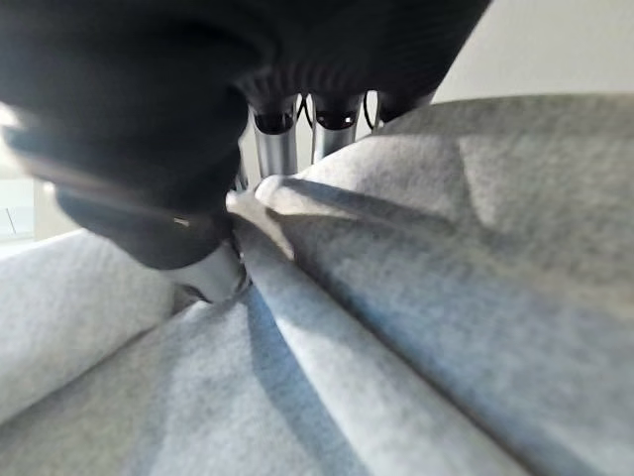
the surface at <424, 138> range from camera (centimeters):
8.0
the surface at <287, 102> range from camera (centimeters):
11.5
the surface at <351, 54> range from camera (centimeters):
6.4
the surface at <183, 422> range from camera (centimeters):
7.7
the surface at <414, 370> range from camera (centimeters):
6.2
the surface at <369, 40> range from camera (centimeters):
6.1
